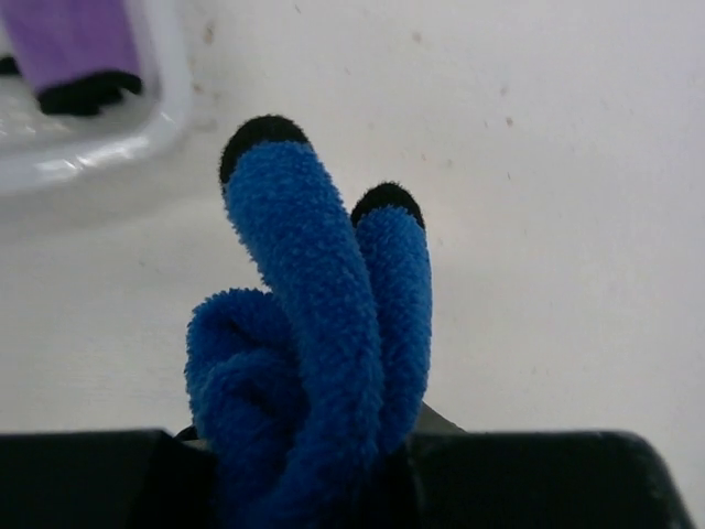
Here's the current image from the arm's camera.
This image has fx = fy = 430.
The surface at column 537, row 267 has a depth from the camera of 40 cm.
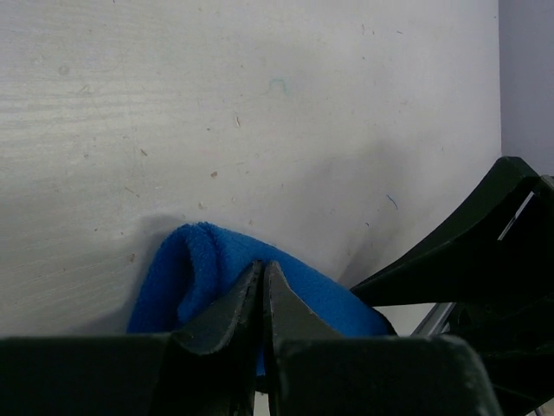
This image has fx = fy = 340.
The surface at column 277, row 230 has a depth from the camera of 18 cm.
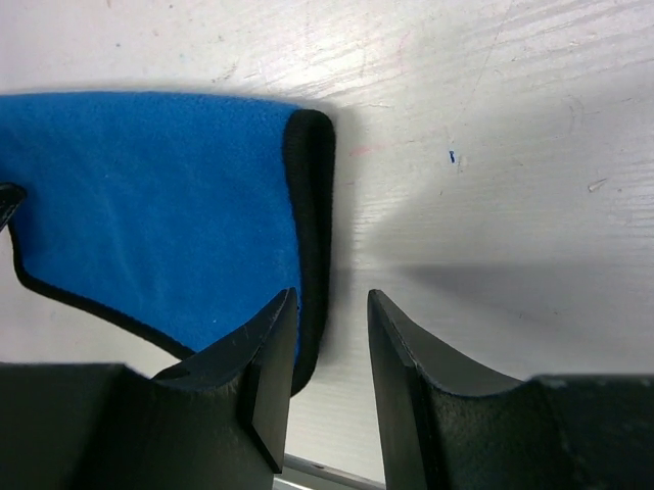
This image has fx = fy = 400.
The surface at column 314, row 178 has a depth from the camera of 15 cm.
